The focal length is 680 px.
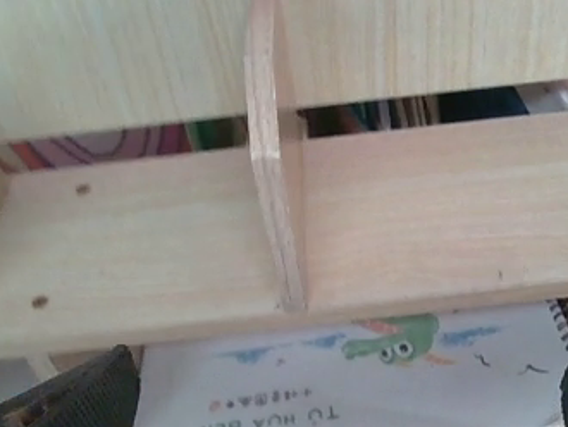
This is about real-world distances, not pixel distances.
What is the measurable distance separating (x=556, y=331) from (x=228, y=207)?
0.724ft

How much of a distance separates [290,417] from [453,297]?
0.480 feet

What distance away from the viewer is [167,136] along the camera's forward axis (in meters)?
0.76

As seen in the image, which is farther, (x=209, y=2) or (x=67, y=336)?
(x=209, y=2)

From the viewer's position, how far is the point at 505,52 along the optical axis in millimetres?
380

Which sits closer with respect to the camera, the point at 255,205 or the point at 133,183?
the point at 255,205

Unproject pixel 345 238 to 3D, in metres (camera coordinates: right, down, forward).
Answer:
(0.032, 0.013, 0.352)

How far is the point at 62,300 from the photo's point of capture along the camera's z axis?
1.156 feet

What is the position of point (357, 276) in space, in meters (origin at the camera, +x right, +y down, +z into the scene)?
(0.036, 0.031, 0.329)

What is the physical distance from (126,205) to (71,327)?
94mm

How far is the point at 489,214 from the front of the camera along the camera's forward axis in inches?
13.76

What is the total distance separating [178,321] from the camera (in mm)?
329

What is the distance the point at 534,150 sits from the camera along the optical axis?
0.39m

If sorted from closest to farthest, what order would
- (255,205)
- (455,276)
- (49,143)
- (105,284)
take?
(455,276) < (105,284) < (255,205) < (49,143)

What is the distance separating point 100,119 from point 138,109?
2.4 cm

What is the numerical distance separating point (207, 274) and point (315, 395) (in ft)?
0.39

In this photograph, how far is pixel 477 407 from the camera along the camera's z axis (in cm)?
38.5

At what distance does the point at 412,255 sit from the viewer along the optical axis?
1.099ft

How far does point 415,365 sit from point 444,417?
0.04 metres

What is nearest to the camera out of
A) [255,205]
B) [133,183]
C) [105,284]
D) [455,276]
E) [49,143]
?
[455,276]

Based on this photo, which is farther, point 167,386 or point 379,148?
point 167,386

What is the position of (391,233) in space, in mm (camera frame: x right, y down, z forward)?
(56, 10, 350)

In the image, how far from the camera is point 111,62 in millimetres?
391
